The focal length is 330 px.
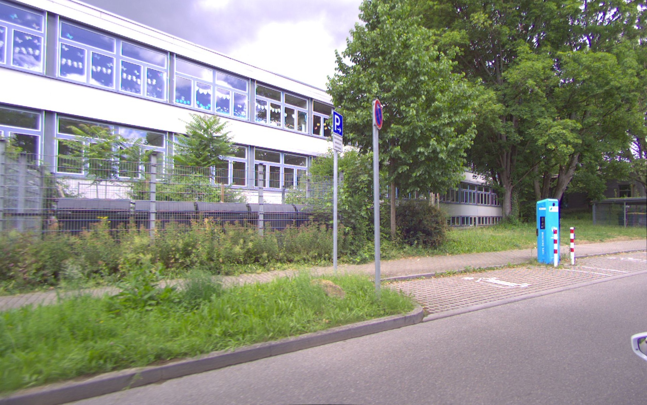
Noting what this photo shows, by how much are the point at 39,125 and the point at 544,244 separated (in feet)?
60.5

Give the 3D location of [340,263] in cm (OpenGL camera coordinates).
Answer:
(36, -140, -822)

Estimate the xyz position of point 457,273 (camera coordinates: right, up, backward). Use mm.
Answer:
(3055, -1526, -7702)

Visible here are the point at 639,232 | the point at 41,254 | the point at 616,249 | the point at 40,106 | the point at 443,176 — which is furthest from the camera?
the point at 639,232

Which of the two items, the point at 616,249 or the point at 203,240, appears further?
the point at 616,249

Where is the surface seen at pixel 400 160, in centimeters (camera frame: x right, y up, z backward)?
(211, 120, -942)

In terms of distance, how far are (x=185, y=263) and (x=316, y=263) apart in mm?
2961

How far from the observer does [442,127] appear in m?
8.64

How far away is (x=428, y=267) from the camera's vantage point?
7978 millimetres

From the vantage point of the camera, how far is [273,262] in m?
7.74

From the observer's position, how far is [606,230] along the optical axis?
729 inches

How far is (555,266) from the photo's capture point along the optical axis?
865cm

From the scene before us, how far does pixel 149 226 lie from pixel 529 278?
26.2ft

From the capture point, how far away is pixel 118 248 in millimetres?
6751

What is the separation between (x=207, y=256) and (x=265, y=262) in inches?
53.6

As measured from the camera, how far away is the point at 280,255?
7.90 m

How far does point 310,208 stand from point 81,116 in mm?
11899

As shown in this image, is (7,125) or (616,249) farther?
(7,125)

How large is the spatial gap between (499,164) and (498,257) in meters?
13.9

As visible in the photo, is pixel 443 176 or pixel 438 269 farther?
pixel 443 176

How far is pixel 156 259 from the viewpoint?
6.57m

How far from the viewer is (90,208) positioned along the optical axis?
6.82 m

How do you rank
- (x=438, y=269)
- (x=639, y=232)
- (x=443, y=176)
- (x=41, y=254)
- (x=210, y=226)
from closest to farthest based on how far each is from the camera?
(x=41, y=254) < (x=210, y=226) < (x=438, y=269) < (x=443, y=176) < (x=639, y=232)
